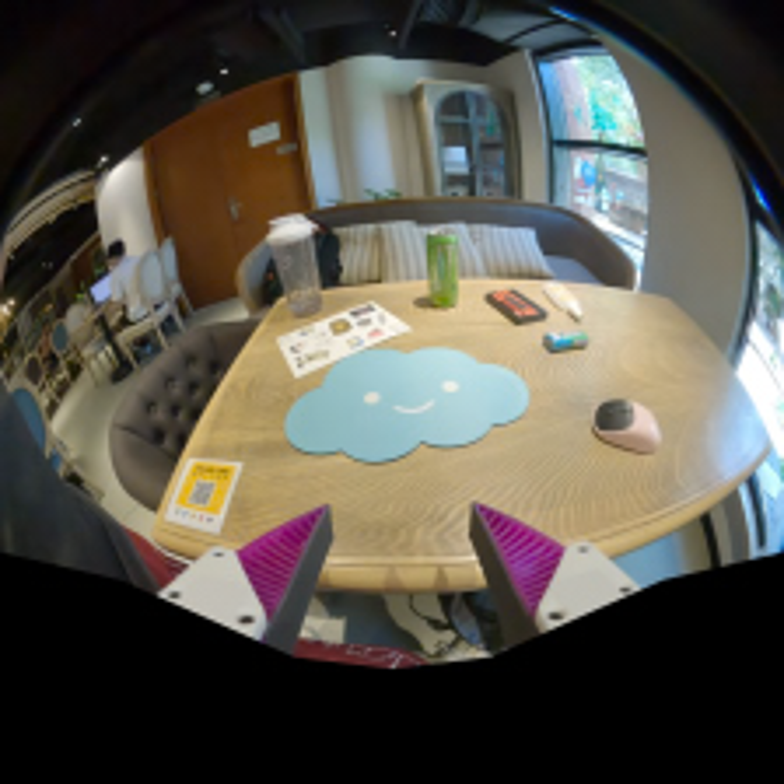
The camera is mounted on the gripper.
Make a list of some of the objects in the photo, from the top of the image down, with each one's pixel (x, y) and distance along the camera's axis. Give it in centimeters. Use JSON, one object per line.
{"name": "clear plastic pitcher", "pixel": [292, 246], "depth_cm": 50.3}
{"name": "striped pillow", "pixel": [358, 246], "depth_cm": 135.4}
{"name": "striped pillow", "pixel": [400, 246], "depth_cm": 124.3}
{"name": "green drink can", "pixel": [442, 250], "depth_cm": 49.8}
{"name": "striped pillow", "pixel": [505, 250], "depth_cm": 120.6}
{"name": "white chair", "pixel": [169, 264], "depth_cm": 231.9}
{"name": "striped pillow", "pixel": [470, 264], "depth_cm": 119.3}
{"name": "white chair", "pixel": [148, 278], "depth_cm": 181.3}
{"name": "teal cylindrical battery", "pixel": [554, 341], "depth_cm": 43.3}
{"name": "white sticker sheet", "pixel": [320, 344], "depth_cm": 52.4}
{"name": "blue cloud-shaped placemat", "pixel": [376, 404], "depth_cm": 39.5}
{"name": "pink computer mouse", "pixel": [621, 425], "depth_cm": 29.4}
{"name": "brown tufted armchair", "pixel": [148, 432], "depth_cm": 56.2}
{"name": "yellow QR code card", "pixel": [201, 498], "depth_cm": 30.5}

